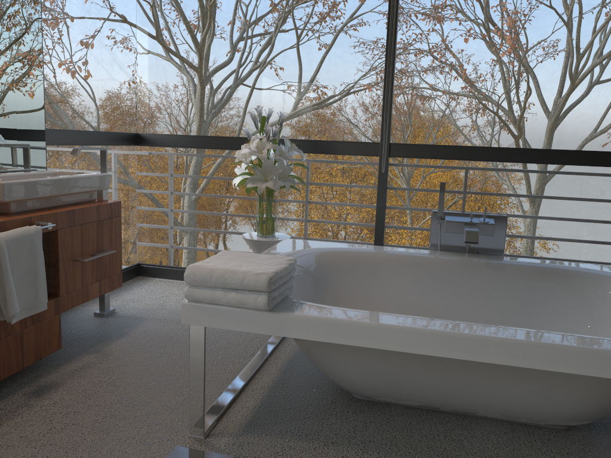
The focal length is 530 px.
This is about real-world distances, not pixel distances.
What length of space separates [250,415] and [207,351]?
67cm

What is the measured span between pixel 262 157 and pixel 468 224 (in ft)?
3.91

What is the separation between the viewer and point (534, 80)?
49.9 feet

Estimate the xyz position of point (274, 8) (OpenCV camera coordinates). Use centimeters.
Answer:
(-104, -715, 1759)

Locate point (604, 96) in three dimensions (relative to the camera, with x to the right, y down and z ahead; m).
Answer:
(2.66, -1.13, 4.71)

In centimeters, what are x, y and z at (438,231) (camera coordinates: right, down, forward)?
(73, 4, 291)

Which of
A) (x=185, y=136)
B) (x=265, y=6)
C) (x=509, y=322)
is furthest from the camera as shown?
(x=265, y=6)

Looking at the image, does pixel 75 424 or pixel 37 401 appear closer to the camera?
pixel 75 424

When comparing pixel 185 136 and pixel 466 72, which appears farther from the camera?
pixel 466 72

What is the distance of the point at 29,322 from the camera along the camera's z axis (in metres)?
2.28

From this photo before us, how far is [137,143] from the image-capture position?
3.89 metres

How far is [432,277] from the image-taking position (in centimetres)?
273

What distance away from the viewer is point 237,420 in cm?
203

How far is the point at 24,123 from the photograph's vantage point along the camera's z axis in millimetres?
2789

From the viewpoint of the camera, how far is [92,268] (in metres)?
2.69

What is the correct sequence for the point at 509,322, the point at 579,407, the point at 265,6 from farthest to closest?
the point at 265,6, the point at 509,322, the point at 579,407

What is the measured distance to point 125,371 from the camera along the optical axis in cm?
241

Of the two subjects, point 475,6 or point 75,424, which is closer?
point 75,424

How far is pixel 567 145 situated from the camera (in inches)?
188

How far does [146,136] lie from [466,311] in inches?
101

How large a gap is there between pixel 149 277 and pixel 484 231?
2.49m

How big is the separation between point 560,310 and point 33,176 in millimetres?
2715

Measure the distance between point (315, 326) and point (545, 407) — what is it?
906 millimetres
